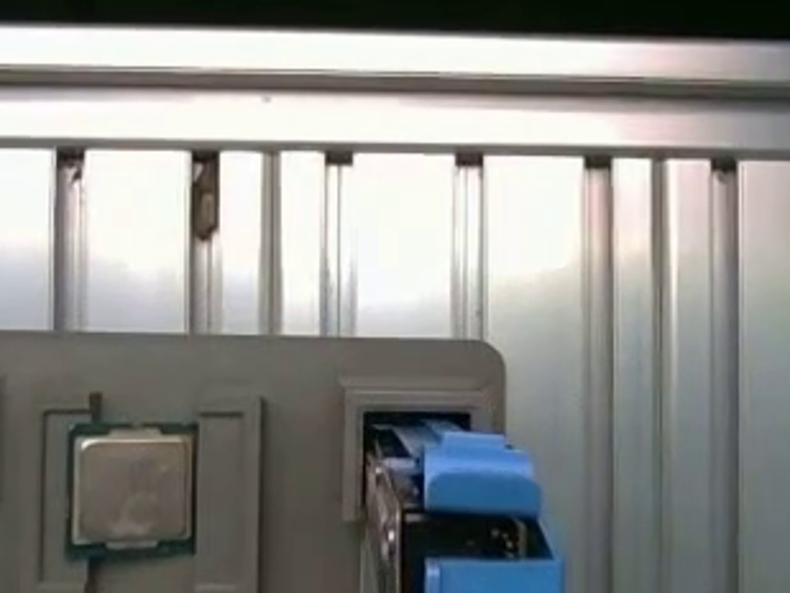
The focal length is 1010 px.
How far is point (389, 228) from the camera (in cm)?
31.0
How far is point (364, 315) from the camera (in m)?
0.308
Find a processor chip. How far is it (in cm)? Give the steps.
Location: (129, 469)
Opposite edges: (131, 425), (131, 550)
Size in pixels = 550 - 425 = 125 px
Physical size ~ 3.5 cm
Depth = focal length * physical size / size in pixels = 1010 * 3.5 / 125 = 28.3 cm
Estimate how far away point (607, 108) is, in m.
0.315
